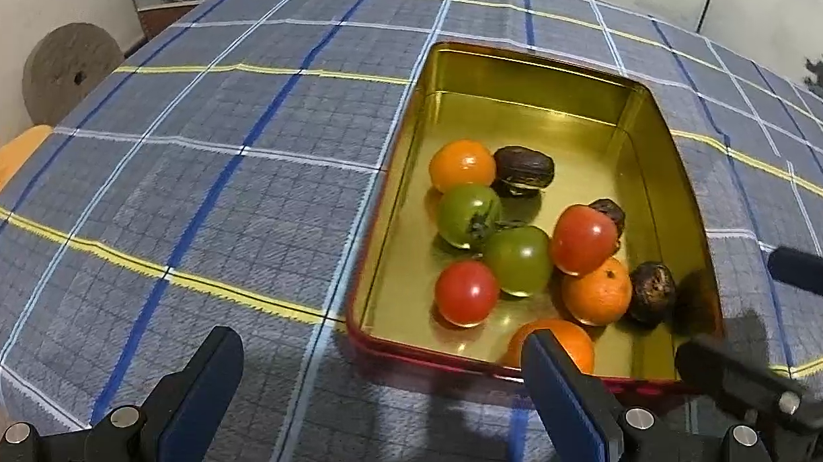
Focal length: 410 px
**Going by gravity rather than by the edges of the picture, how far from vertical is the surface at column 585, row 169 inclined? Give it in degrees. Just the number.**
89

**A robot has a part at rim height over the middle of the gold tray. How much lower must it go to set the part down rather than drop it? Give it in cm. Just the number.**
5

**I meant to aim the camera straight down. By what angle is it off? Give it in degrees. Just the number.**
37

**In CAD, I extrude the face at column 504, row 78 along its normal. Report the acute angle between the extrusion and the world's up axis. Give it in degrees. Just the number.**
89

